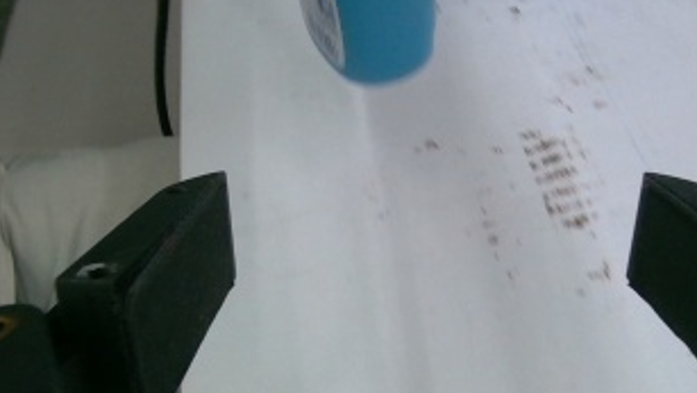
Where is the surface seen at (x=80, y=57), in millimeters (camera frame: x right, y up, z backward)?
(-653, 341, -1238)

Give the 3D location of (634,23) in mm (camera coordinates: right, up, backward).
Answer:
(225, 135, -363)

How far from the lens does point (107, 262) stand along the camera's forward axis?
69 mm

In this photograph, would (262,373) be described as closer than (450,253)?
Yes

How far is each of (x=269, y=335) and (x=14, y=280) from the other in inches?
10.35

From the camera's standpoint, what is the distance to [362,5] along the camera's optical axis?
0.14m

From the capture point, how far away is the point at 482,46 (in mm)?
358

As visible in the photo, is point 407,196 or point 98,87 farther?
point 98,87

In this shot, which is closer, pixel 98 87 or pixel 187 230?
pixel 187 230

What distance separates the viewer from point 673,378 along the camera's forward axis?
0.841 ft

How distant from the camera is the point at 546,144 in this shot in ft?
1.05

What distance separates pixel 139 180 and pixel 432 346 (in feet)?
1.07

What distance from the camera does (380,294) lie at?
28.3cm

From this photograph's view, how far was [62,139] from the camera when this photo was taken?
1146mm

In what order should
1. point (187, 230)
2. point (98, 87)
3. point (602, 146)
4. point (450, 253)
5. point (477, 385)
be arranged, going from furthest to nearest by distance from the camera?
1. point (98, 87)
2. point (602, 146)
3. point (450, 253)
4. point (477, 385)
5. point (187, 230)

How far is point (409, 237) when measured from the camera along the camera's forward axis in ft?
0.97

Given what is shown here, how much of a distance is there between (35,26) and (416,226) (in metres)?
1.36

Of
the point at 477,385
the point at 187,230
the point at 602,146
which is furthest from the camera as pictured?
the point at 602,146

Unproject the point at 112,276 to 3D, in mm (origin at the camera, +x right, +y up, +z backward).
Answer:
(-30, -10, -67)

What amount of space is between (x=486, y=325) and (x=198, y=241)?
22.3 centimetres

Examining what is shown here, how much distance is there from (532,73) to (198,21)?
10.02 inches

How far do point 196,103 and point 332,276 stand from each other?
157mm

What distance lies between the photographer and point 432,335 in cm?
27.3
